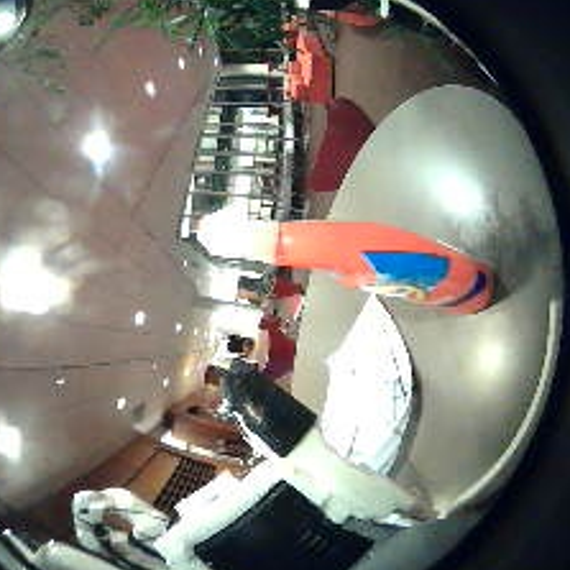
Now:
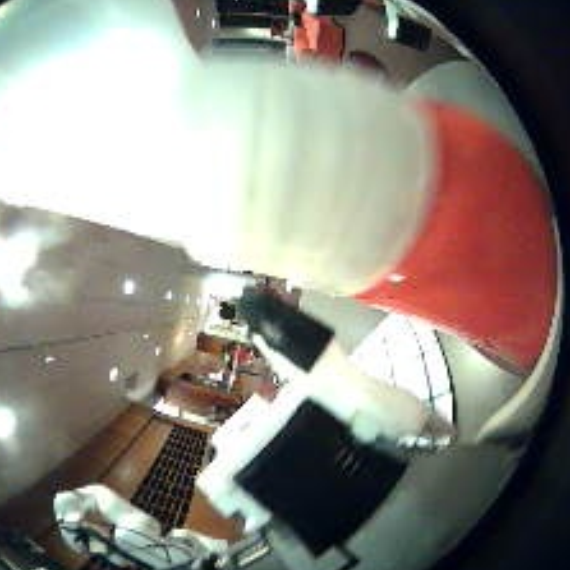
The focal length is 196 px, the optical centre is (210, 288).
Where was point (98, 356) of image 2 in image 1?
[106, 384]
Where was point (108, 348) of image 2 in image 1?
[116, 377]
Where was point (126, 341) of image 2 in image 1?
[135, 371]
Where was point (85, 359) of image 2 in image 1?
[93, 385]
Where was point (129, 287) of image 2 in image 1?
[140, 318]
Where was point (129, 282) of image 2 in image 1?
[140, 313]
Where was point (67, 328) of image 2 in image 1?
[79, 354]
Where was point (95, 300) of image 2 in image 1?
[107, 328]
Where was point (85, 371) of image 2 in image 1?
[93, 398]
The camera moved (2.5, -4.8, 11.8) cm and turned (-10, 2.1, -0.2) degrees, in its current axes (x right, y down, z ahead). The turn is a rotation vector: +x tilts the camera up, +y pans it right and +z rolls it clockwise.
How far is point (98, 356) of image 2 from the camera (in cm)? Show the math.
Match in image 1: (106, 384)
Lens distortion: too large to triangulate
Depth by eye ≈ 294.3 cm
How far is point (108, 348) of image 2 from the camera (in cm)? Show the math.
Match in image 1: (116, 377)
Lens distortion: too large to triangulate
Depth by eye ≈ 318.0 cm
